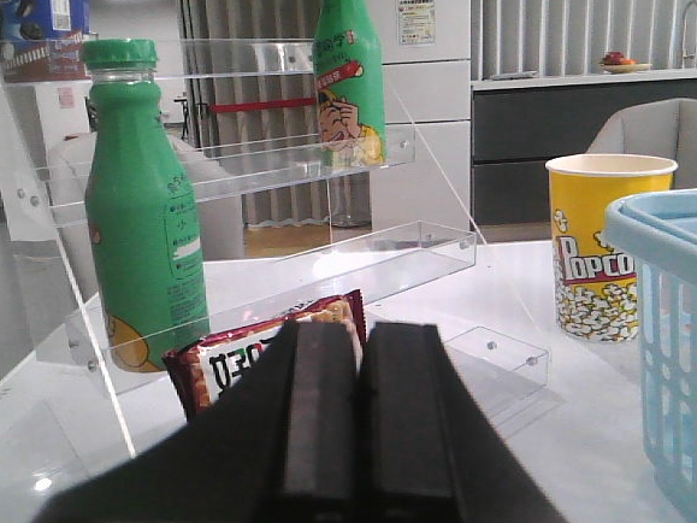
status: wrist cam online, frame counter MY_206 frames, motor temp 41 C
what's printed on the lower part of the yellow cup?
It has a printed picture of popcorn pieces around the lower part.
Has the basket at (685,330) got more than 20 cm of space between it and the camera? Yes or no?
yes
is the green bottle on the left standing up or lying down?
Standing upright
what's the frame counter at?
MY_206 frames
Give me the depth of the point at (264,492).
6.6 cm
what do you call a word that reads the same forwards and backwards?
A palindrome
I'd like to know the distance between the point at (471,387) and the basket at (685,330).
23.2 cm
Depth estimate for the point at (459,422), please.
8.2 cm
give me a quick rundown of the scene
A clear tiered rack on a white table holds green bottles and a dark red packet, with the dark gripper jaws in front at the bottom. A yellow popcorn cup and a light blue plastic basket are on the right. Behind the table are chairs, cabinets and a counter with a dish on it.
